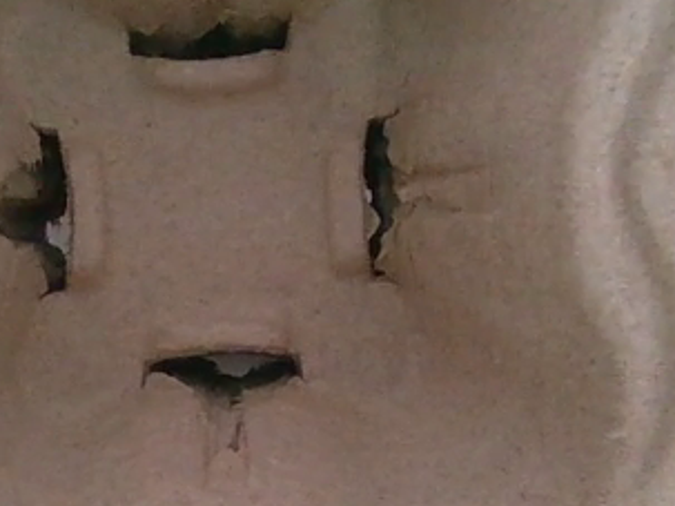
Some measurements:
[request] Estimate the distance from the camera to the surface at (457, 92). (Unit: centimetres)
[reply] 11.1
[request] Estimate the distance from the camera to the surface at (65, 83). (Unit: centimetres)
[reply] 11.5
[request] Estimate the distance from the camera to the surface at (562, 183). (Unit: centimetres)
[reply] 9.5
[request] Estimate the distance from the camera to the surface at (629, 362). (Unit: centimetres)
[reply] 9.2
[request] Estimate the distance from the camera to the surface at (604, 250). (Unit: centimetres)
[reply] 9.4
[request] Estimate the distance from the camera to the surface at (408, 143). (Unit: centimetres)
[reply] 11.8
